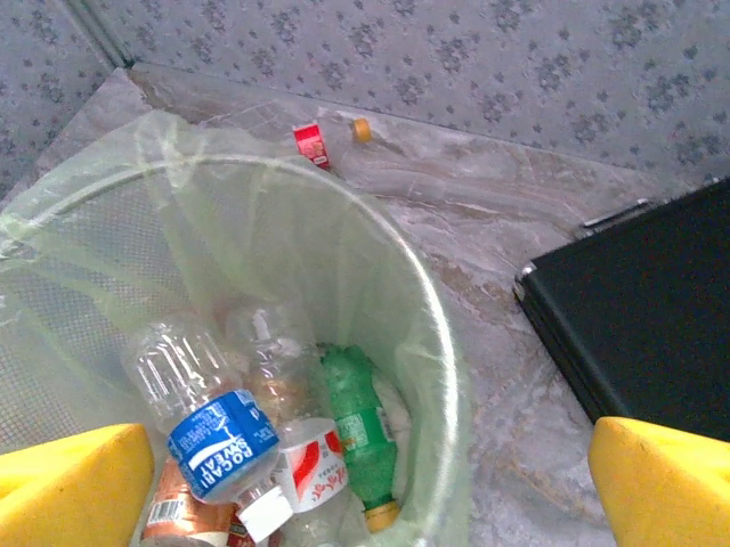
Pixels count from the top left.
the bin at (438, 331) is the destination; in depth from the camera, the flat black box at (650, 302) goes closer
The bin at (438, 331), when compared with the flat black box at (650, 302) in the photo, sits on the left.
